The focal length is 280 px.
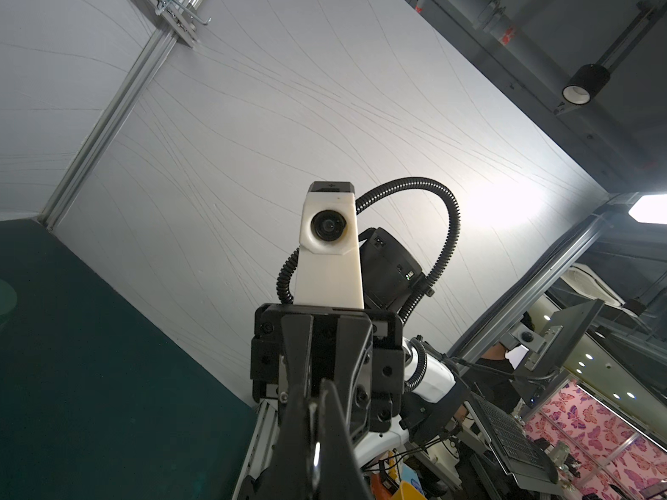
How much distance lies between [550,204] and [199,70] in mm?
892

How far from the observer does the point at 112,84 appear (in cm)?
60.6

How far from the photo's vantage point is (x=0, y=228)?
54.7cm

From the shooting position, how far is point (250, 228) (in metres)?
0.710

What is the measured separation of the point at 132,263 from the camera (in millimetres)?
715

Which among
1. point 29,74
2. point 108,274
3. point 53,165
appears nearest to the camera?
point 29,74

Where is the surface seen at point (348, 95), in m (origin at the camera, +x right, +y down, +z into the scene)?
(0.031, -0.343, 0.674)

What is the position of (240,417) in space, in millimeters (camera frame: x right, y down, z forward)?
(-223, 369, 665)

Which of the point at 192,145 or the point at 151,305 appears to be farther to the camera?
the point at 151,305

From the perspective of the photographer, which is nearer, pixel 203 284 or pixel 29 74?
pixel 29 74

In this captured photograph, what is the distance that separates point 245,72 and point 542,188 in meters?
0.749

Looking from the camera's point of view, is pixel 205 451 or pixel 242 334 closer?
pixel 205 451

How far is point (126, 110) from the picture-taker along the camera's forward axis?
0.655 meters

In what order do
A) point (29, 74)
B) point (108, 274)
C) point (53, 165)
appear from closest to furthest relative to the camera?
point (29, 74)
point (53, 165)
point (108, 274)

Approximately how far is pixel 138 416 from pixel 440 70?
35.97 inches

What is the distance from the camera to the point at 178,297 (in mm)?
730

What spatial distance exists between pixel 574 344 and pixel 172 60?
3.378ft

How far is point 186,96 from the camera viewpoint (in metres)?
0.665

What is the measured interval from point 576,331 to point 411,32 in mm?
671

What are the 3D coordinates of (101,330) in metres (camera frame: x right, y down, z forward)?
(-0.485, 0.158, 0.554)

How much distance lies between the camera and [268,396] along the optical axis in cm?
19.4

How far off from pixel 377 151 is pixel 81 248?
814 millimetres

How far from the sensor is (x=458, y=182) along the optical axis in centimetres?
70.6
